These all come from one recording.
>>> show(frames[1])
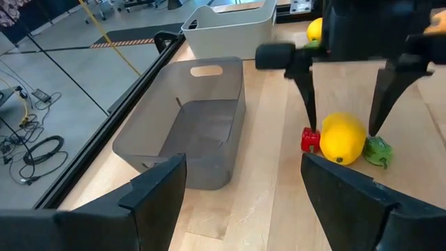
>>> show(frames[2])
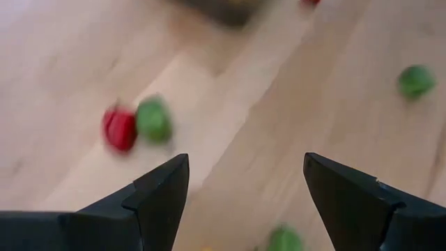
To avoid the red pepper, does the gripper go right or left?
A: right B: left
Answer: A
